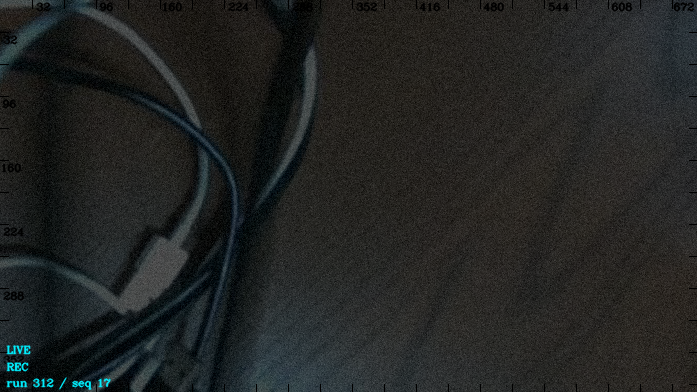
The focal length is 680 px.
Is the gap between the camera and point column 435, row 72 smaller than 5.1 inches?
No.
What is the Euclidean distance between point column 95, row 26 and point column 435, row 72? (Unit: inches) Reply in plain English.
Taking depth into account, point column 95, row 26 and point column 435, row 72 are 5.7 inches apart.
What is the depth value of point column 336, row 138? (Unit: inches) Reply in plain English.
Seen from the camera, point column 336, row 138 lies at a depth of 10.6 inches.
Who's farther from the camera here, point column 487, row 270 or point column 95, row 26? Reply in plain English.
Of the pair point column 487, row 270 and point column 95, row 26, the one farther out is point column 487, row 270.
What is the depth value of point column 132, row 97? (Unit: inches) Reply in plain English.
In this image, the depth of point column 132, row 97 is roughly 8.7 inches.
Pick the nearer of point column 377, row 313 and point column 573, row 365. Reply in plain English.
Measured from the camera, the closer of point column 377, row 313 and point column 573, row 365 is point column 377, row 313.
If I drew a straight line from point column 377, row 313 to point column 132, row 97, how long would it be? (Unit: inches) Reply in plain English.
A string stretched from point column 377, row 313 to point column 132, row 97 would measure 5.3 inches.
